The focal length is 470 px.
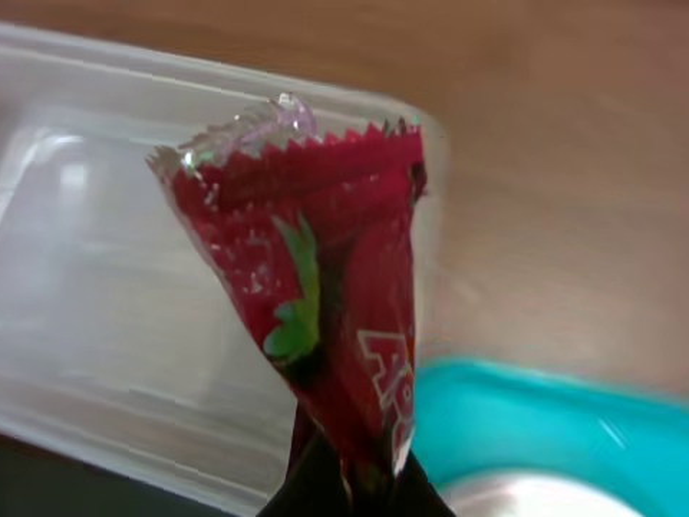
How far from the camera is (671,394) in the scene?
255 mm

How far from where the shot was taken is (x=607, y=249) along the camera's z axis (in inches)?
10.99

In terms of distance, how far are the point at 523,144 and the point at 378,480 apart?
0.935ft

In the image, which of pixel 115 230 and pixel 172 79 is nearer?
pixel 172 79

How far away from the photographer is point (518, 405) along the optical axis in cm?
26.3

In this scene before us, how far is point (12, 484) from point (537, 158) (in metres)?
0.396

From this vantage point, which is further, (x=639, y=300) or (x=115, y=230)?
(x=115, y=230)

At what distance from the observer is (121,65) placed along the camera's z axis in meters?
0.241

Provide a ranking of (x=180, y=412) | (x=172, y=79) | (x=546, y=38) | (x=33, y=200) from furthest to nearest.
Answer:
1. (x=33, y=200)
2. (x=546, y=38)
3. (x=180, y=412)
4. (x=172, y=79)

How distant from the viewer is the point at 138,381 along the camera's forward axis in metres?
0.302

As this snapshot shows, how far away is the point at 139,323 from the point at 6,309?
0.330 ft

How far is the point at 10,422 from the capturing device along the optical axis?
0.309m

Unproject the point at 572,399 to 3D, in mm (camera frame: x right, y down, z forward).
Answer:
(129, 80, 258)

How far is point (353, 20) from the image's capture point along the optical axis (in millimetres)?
344

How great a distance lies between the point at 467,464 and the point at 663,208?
0.196 m

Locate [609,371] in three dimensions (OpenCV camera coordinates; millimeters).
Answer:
(154, 65, 263)

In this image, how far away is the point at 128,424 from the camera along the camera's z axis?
29.8 cm

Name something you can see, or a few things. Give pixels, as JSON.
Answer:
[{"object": "red snack wrapper", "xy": [316, 287]}, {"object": "clear tub", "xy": [29, 287]}]
